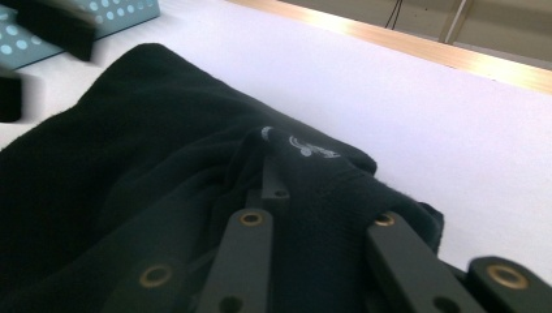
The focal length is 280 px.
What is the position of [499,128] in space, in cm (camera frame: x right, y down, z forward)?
(19.6, -2.4, 24.5)

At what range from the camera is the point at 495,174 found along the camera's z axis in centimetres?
21.1

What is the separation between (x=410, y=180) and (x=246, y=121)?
0.426 ft

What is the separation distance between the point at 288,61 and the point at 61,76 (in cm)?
25.2

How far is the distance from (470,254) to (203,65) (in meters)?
0.30

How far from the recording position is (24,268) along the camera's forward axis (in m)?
0.13

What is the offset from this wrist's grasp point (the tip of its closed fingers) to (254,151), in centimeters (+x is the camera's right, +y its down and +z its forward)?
(-1.7, -0.8, 0.3)

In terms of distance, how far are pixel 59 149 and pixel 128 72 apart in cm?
6.7

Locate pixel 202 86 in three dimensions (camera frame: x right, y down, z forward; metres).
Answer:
(-0.049, -0.046, 0.191)

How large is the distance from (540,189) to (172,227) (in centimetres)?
24.7

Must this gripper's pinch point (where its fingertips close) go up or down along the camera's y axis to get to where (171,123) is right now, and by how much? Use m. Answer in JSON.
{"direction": "up", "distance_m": 0.026}

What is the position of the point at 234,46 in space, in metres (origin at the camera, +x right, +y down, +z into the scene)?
(-0.051, -0.137, 0.354)

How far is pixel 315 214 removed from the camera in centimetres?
7.5

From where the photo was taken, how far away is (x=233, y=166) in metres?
0.12

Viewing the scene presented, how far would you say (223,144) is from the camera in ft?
0.47

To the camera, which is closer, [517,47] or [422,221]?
[422,221]

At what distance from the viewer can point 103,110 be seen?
0.17 m

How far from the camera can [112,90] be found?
0.609ft

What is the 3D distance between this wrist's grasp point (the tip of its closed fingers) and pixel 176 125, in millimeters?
90

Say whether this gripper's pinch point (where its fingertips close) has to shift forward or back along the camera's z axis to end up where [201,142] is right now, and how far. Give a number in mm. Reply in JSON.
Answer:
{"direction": "forward", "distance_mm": 39}

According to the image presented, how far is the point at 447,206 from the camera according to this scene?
19.2cm

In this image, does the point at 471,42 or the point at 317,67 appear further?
the point at 471,42

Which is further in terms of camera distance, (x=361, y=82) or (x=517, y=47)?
(x=517, y=47)

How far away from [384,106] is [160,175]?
21.4 cm

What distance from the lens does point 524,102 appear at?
27.1 centimetres

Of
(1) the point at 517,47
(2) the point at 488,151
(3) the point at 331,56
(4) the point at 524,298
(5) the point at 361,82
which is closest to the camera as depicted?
(4) the point at 524,298

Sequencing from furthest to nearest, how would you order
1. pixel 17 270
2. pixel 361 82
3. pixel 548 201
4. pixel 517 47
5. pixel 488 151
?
pixel 517 47 → pixel 361 82 → pixel 488 151 → pixel 548 201 → pixel 17 270
